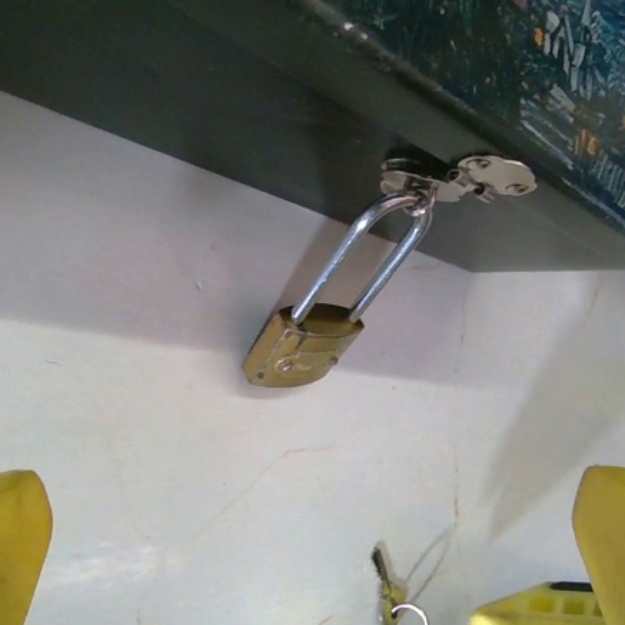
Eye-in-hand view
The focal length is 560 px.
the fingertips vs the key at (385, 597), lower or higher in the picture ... higher
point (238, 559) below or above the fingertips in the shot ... below
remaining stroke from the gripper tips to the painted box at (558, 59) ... 6.6 cm
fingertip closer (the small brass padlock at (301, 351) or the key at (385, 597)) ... the small brass padlock
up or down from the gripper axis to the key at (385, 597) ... down
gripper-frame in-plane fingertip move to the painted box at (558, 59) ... 5.5 cm to the right, 6.2 cm up
